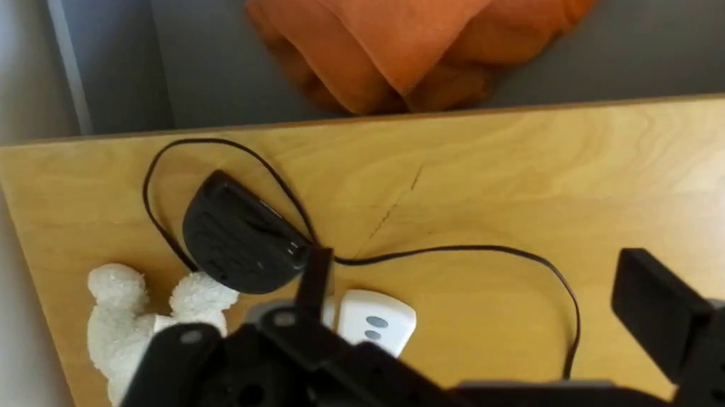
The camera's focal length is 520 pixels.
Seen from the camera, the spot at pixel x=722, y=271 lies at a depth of 16in.
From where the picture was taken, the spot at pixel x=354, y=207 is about 16in away.
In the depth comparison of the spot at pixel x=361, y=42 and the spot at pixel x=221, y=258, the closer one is the spot at pixel x=221, y=258.
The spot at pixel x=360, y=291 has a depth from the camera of 17in.
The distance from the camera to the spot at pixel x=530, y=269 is 16in.
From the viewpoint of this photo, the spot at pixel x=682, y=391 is 3in away.
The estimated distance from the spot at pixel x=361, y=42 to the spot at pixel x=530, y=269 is 9in.
